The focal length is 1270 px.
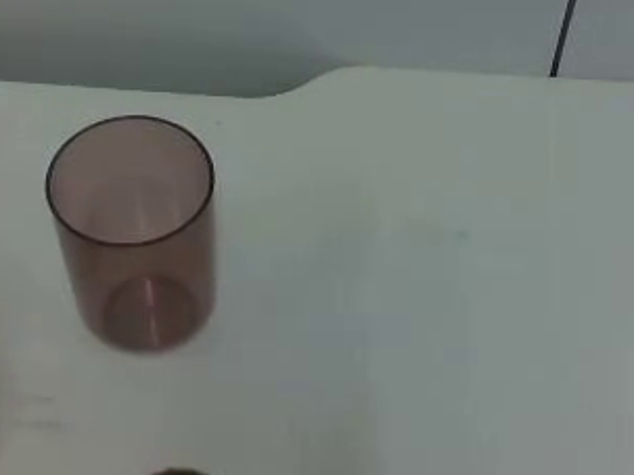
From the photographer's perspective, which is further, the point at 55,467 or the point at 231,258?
the point at 231,258

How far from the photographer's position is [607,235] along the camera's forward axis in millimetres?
639

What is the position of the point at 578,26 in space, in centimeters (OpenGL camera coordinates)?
(13.7, 11.1, -67.4)

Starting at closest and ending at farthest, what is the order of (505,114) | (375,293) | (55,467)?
1. (55,467)
2. (375,293)
3. (505,114)

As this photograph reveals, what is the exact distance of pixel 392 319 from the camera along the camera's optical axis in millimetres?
603

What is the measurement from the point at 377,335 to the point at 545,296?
0.084 m

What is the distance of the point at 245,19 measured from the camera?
0.682 meters

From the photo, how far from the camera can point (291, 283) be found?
2.013ft

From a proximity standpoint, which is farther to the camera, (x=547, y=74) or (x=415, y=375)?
(x=547, y=74)

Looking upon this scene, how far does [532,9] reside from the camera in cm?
66.5

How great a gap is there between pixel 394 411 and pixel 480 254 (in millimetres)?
101

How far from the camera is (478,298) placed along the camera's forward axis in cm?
61.2

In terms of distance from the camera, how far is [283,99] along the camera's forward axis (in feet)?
2.269

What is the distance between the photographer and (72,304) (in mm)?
601

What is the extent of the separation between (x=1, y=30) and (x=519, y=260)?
31.0 cm

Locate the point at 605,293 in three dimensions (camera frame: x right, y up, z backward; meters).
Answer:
(0.138, -0.027, -0.616)

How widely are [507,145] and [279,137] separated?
0.120 meters

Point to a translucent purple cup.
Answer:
(130, 229)
